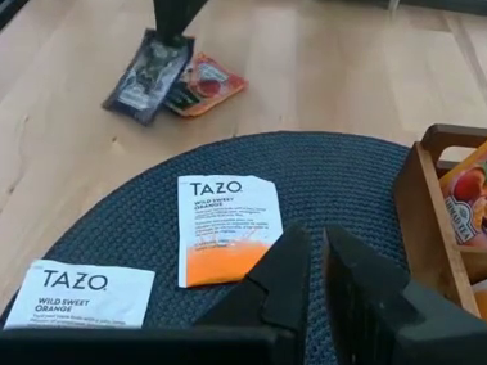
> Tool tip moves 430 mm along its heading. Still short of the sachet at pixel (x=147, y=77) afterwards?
Nope
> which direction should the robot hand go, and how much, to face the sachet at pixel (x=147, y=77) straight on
Left 116 mm, then up 13 mm
